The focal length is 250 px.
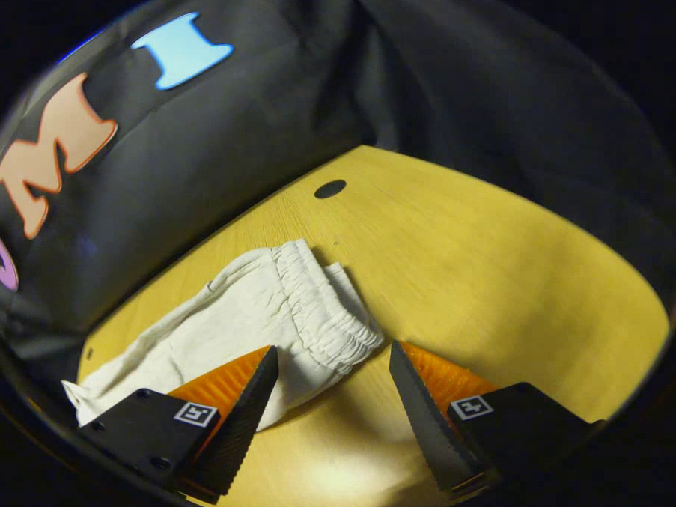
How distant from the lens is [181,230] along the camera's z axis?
1.423 feet

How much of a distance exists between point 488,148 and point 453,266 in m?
0.499

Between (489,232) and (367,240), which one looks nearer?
(489,232)

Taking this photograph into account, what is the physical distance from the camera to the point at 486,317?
13.3 centimetres

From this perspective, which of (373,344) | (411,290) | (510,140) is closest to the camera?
(373,344)

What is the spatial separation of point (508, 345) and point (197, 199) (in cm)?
53.0

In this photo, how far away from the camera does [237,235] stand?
391mm

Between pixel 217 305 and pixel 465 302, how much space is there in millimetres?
219

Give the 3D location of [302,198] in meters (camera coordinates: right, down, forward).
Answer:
(-0.061, -0.108, 0.397)

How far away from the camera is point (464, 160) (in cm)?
53.1

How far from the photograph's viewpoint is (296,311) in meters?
0.168

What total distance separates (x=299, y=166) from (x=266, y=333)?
41.6cm

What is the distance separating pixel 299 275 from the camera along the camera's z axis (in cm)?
19.2

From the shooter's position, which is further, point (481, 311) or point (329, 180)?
point (329, 180)

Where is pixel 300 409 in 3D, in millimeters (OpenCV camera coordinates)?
(-24, 120, 130)

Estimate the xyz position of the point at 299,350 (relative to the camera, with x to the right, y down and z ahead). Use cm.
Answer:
(-2.5, 7.2, 14.5)

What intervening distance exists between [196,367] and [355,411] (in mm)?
146

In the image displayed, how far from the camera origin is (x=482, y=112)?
38.7cm

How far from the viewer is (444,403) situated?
0.235 feet

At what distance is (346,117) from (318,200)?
262mm

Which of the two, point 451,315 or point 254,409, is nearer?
point 254,409

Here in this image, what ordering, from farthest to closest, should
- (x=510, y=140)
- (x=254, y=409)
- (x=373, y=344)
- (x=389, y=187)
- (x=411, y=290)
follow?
(x=510, y=140), (x=389, y=187), (x=411, y=290), (x=373, y=344), (x=254, y=409)

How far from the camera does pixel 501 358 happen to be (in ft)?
0.352
